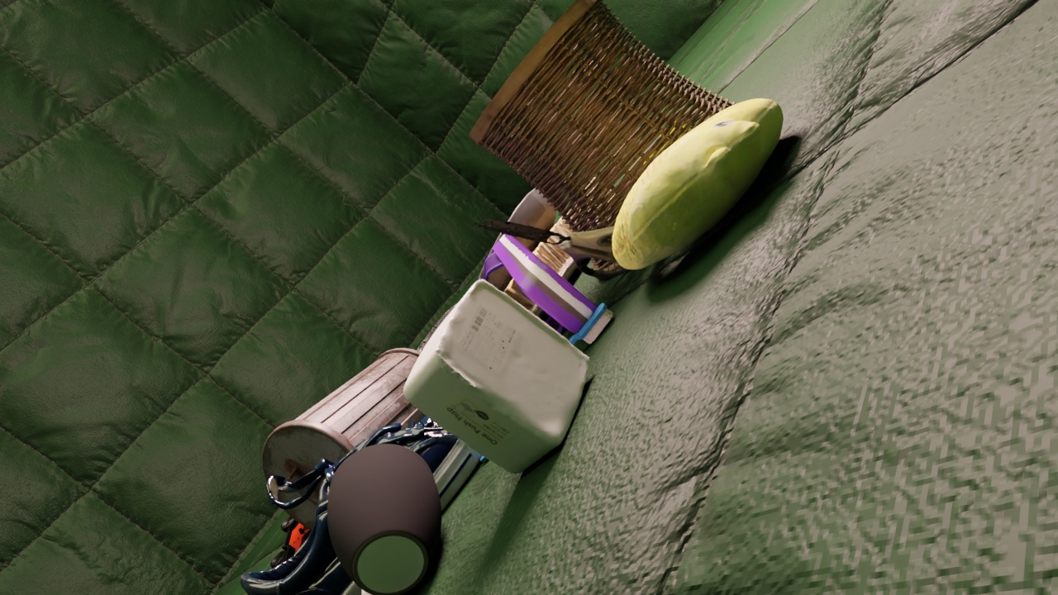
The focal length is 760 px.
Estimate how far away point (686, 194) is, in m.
0.536
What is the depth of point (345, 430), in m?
0.761
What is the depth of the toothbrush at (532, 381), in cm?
62.8
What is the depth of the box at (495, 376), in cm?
56.1
